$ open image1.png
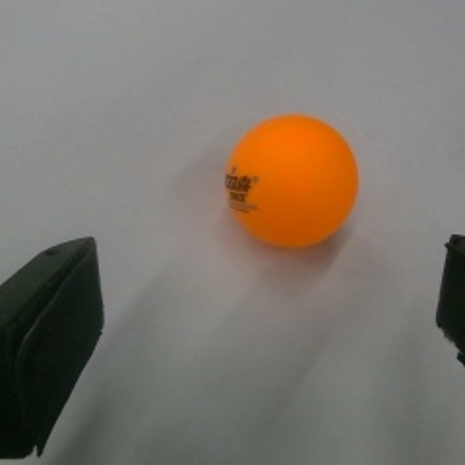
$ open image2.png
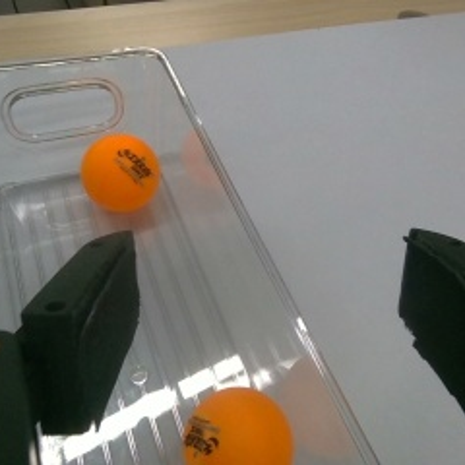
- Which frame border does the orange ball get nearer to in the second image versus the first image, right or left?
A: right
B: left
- B
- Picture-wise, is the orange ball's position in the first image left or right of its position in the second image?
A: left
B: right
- B
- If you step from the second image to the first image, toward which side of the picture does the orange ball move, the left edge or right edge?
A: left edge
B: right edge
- B
